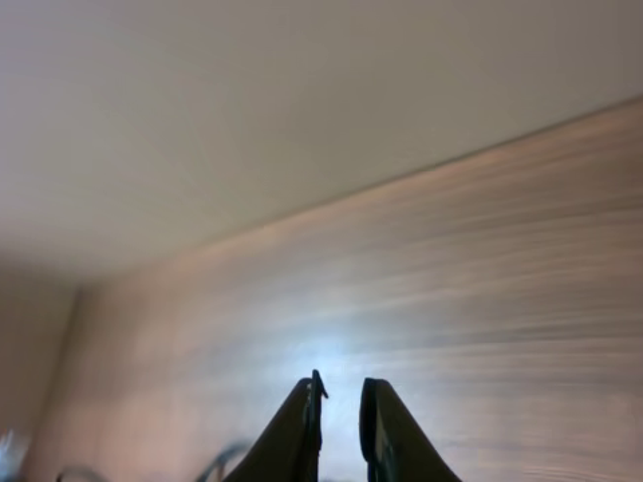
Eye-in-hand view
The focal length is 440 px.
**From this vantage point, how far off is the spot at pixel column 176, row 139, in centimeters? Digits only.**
54.9

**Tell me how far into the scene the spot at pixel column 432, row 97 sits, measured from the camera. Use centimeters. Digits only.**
45.3

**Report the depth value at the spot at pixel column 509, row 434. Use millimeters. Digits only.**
400

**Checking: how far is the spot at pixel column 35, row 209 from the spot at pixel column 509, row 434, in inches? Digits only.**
30.4

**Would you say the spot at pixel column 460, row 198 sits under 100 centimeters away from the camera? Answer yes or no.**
Yes

